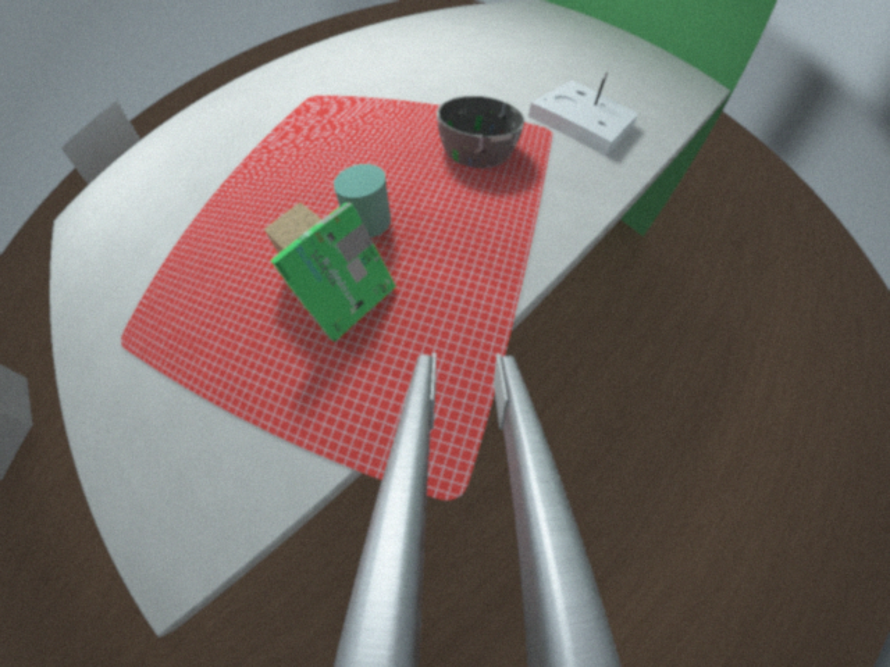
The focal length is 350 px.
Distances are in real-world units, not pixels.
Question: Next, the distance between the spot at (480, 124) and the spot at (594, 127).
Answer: 17.2 centimetres

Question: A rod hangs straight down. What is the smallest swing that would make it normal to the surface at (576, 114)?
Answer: 4 degrees

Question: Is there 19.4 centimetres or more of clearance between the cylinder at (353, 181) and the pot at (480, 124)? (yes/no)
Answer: no

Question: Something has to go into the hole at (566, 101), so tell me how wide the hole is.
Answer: 4.3 centimetres

